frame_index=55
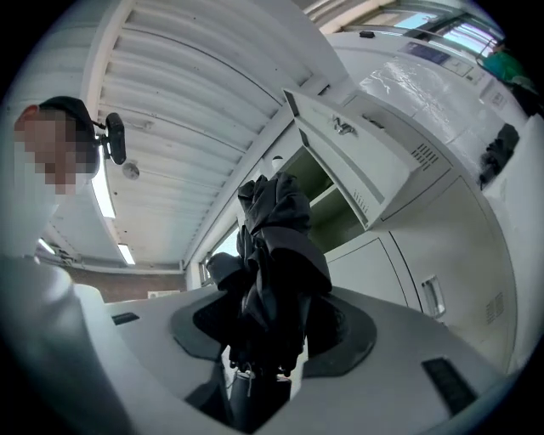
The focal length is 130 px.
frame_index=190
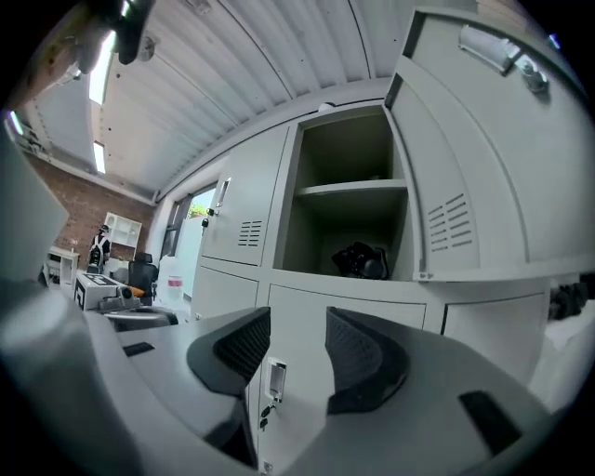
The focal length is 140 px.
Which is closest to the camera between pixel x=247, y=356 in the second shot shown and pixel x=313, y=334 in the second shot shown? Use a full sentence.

Of pixel x=247, y=356 in the second shot shown and pixel x=313, y=334 in the second shot shown, the shallower in depth is pixel x=247, y=356 in the second shot shown.

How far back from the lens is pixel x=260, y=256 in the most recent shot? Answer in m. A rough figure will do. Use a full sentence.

The z-distance from the camera to pixel x=260, y=256 in the most recent shot is 0.3 m.

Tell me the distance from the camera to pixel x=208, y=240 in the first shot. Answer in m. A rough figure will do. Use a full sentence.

Along the camera's viewing axis, pixel x=208, y=240 in the first shot is 2.5 m out.

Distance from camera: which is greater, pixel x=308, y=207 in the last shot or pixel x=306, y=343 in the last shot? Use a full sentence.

For pixel x=308, y=207 in the last shot versus pixel x=306, y=343 in the last shot, the deeper object is pixel x=308, y=207 in the last shot.

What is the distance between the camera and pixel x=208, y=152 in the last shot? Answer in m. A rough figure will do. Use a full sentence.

By my estimate, pixel x=208, y=152 in the last shot is 1.6 m from the camera.

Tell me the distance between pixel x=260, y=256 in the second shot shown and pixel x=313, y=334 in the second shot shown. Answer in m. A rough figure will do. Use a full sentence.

The Euclidean distance from pixel x=260, y=256 in the second shot shown to pixel x=313, y=334 in the second shot shown measures 0.2 m.

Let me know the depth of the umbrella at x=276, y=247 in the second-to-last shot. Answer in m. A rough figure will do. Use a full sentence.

The estimated depth of the umbrella at x=276, y=247 in the second-to-last shot from the camera is 0.1 m.

